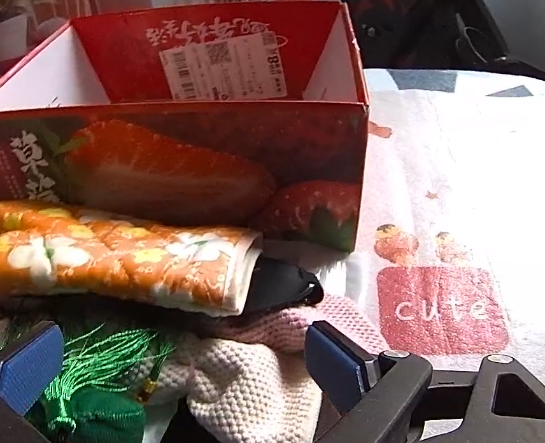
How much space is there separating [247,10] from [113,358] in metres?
0.383

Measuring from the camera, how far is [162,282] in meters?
0.232

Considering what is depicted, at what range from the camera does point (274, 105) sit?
28.7cm

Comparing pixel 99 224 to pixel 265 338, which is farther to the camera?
pixel 99 224

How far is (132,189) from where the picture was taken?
0.344m

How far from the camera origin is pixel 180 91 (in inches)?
20.80

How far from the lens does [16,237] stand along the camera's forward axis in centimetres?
24.5

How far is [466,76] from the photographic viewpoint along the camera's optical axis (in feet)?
2.047

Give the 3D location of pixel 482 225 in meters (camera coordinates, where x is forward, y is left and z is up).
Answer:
(0.388, -0.186, -0.004)

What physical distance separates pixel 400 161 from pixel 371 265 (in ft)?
0.473

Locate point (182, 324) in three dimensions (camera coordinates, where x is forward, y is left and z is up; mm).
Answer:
(247, 47, -55)

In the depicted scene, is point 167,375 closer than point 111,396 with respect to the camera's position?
No

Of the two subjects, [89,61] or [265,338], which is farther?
[89,61]

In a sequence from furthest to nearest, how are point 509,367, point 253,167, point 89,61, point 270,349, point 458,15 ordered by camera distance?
point 458,15 > point 89,61 > point 253,167 > point 270,349 > point 509,367

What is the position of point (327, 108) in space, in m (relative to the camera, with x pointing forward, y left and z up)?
(0.285, -0.035, 0.068)

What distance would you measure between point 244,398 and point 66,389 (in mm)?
86

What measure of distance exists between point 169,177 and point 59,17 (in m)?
0.732

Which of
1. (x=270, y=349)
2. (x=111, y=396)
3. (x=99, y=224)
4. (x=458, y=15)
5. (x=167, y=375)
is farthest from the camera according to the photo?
(x=458, y=15)

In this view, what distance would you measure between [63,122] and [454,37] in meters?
1.035

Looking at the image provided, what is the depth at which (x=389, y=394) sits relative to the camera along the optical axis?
8.1 centimetres

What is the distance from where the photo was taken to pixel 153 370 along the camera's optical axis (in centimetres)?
22.5

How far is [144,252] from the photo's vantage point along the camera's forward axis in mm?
248

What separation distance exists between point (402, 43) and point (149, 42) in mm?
894
